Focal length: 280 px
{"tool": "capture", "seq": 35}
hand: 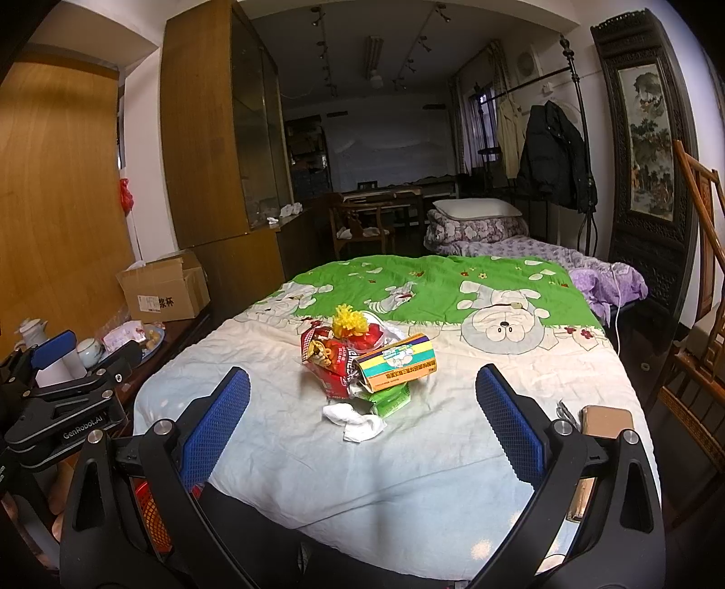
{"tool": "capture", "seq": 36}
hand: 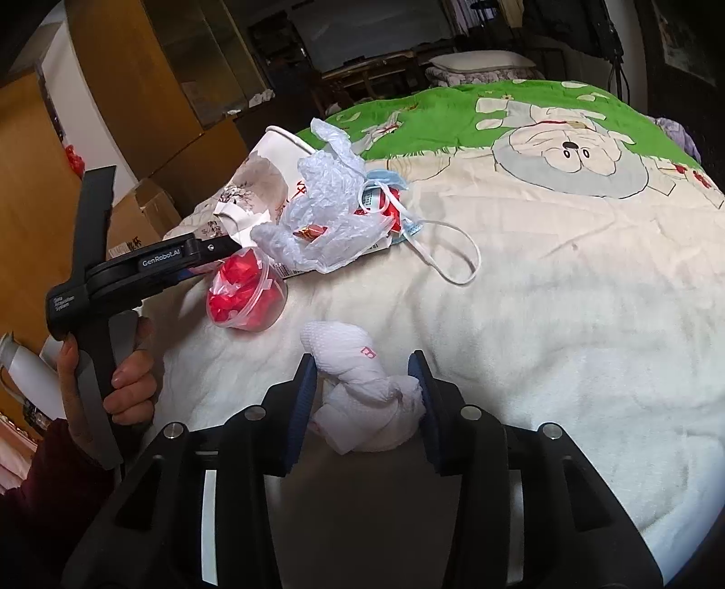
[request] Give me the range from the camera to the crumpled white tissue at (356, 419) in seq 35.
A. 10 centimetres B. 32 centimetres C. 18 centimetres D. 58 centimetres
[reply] B
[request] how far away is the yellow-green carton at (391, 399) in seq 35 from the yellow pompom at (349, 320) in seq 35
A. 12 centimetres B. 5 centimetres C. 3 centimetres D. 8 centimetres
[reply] A
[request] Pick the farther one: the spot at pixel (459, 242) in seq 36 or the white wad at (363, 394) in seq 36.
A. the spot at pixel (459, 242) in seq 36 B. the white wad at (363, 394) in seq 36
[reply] A
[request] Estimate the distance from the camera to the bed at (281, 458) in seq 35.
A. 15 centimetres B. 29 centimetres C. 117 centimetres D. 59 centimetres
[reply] B
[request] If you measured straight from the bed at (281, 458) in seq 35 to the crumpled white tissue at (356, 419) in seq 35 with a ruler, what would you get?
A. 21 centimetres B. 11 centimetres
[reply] B
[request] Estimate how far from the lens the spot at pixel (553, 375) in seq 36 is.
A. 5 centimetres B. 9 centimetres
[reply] B
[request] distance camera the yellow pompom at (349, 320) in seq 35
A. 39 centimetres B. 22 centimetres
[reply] A
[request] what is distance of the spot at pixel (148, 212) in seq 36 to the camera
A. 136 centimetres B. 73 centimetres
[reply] B
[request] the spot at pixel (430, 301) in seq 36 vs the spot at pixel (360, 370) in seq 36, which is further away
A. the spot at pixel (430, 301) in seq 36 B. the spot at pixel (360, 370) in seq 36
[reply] A
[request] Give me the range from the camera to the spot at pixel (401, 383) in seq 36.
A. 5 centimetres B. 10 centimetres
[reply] B
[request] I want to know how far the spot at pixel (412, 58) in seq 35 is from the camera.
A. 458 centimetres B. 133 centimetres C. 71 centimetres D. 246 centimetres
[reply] D
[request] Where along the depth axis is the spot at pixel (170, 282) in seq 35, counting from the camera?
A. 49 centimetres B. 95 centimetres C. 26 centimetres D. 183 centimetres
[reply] B
